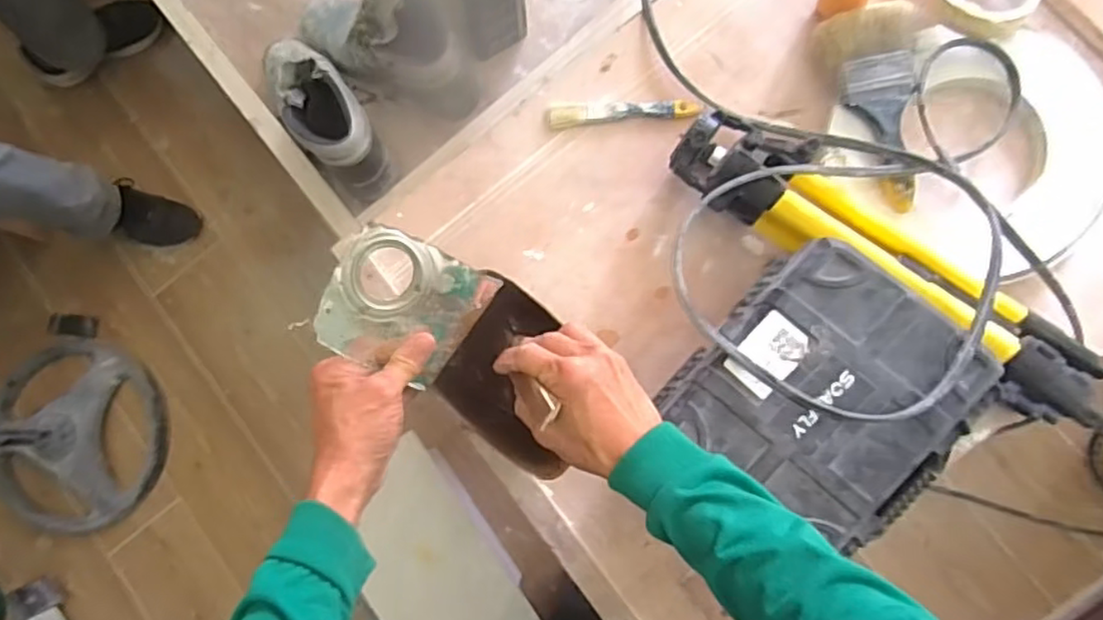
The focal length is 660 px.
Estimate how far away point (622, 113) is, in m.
0.770
